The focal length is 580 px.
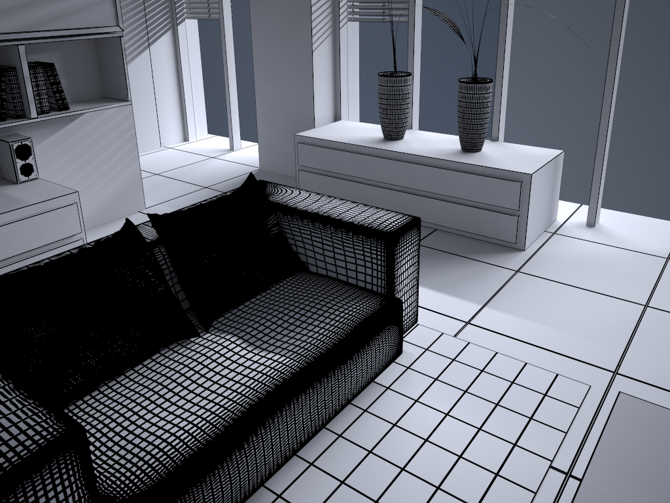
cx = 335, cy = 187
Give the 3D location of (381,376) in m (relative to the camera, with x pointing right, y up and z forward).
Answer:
(0.18, -0.72, 2.19)

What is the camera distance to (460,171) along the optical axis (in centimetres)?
331

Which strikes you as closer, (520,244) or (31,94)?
(31,94)

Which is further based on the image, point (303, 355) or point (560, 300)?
point (560, 300)

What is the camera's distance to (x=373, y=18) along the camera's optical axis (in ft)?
13.9

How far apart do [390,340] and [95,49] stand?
100 inches

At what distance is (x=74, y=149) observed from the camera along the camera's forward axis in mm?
3474

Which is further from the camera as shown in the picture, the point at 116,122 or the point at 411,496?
the point at 116,122

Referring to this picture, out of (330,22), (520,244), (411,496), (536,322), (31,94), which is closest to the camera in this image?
(411,496)

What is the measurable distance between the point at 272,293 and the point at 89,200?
1.92 m

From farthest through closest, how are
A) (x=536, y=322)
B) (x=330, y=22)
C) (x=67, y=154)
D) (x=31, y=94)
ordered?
(x=330, y=22)
(x=67, y=154)
(x=31, y=94)
(x=536, y=322)

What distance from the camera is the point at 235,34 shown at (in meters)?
10.2

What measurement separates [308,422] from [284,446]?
0.11 metres

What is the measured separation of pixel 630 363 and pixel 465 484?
3.14 feet

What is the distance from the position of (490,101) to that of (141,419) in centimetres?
260

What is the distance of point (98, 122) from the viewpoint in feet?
11.7

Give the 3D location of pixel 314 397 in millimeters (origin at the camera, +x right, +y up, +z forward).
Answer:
(-63, -637, 1753)

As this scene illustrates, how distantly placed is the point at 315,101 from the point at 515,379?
2640 mm

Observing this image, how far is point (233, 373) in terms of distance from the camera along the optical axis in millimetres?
1740

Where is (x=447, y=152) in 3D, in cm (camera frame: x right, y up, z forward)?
(69, 21, 352)

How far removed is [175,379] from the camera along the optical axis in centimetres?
172

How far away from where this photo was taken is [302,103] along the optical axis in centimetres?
433

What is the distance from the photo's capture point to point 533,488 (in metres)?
1.69
